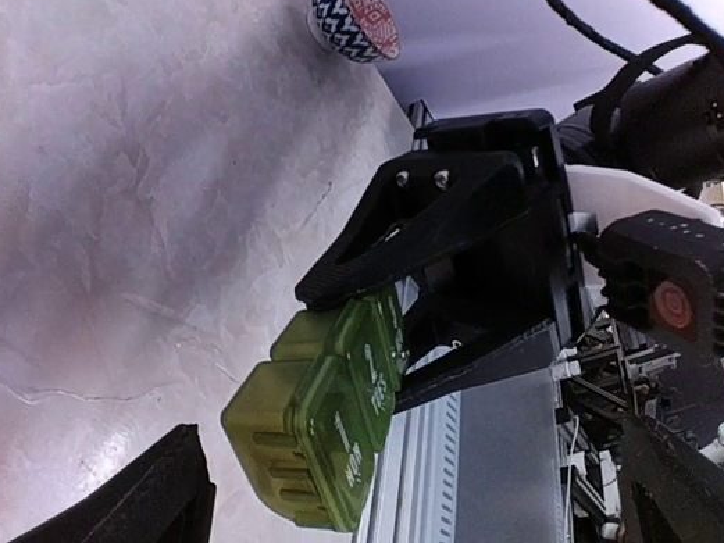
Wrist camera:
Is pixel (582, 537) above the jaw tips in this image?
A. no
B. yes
A
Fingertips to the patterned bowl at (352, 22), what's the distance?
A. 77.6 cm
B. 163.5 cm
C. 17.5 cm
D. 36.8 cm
D
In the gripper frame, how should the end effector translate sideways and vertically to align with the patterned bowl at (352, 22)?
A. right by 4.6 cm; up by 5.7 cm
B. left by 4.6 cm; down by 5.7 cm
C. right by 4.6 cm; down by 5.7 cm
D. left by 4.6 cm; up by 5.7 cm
D
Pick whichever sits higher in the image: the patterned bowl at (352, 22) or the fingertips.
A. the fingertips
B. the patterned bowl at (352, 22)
B
